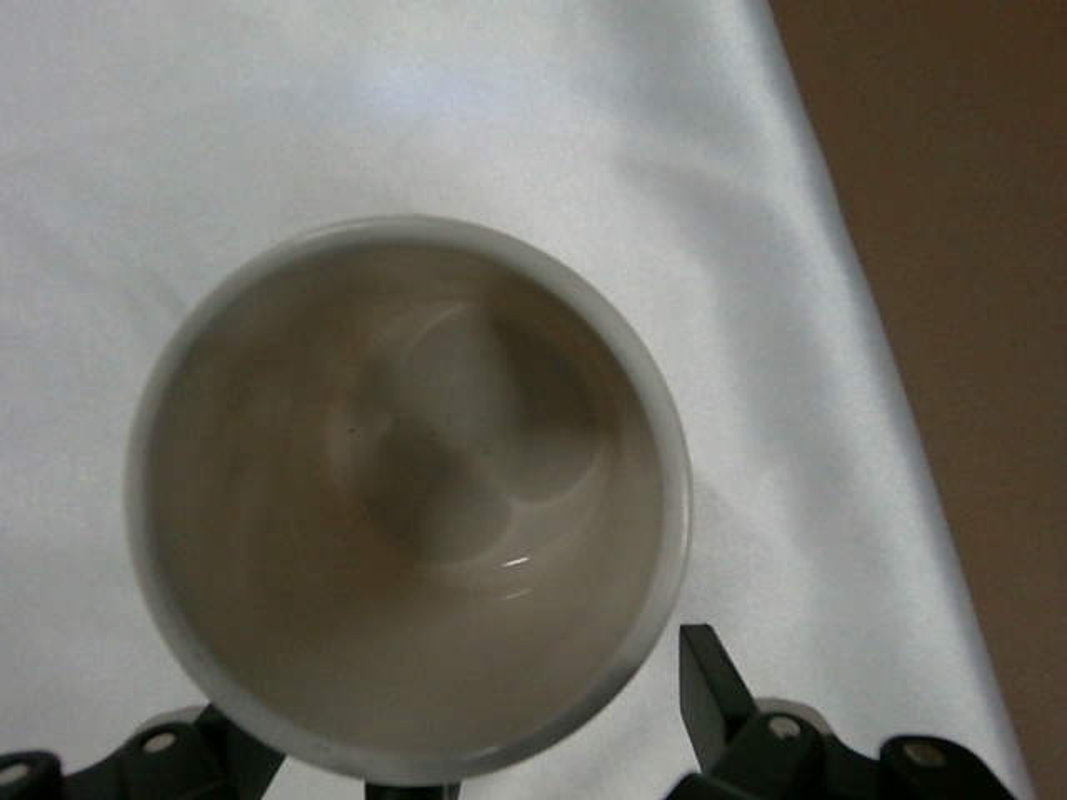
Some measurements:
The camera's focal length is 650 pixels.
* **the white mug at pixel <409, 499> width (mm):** 97
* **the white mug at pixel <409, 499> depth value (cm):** 18.0
